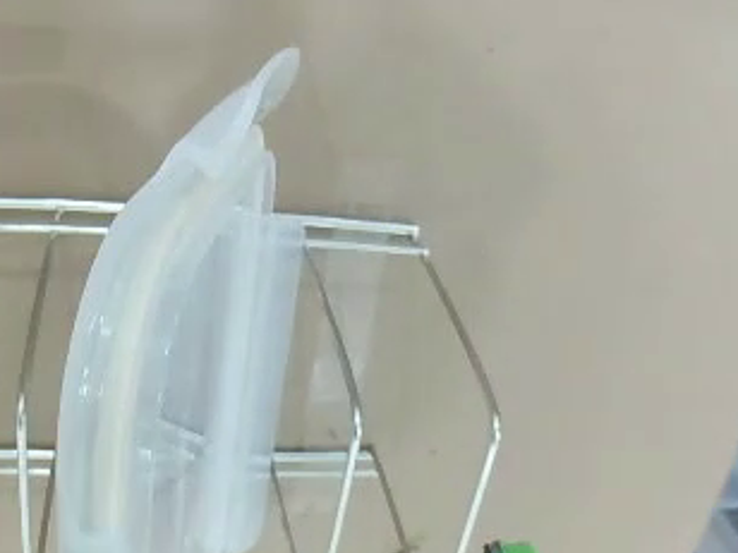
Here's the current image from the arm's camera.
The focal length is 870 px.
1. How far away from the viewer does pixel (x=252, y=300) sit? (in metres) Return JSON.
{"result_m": 0.272}
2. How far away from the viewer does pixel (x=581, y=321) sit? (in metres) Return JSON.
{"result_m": 0.308}
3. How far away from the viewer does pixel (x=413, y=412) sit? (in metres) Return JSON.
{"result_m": 0.308}
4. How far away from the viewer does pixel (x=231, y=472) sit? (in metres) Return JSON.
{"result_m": 0.297}
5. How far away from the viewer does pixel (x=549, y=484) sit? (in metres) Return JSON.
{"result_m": 0.334}
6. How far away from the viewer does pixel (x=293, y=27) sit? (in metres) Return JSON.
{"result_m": 0.251}
